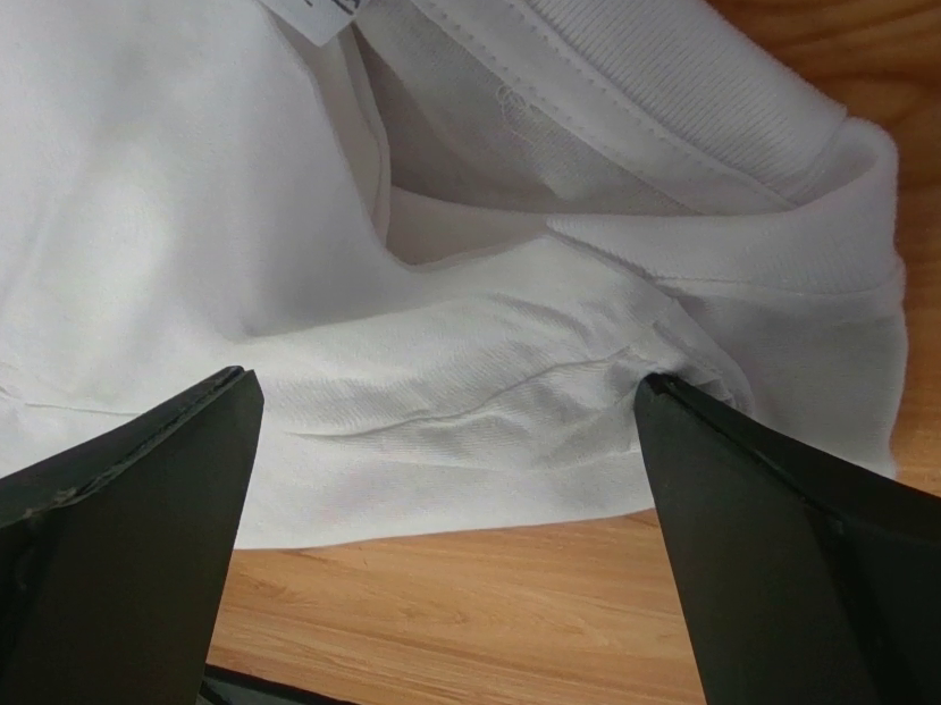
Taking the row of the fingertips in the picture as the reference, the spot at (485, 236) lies above it.
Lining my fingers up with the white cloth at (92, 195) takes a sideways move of 8 cm to the left.
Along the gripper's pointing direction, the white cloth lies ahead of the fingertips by 4 cm.
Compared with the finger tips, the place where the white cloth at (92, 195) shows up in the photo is higher.
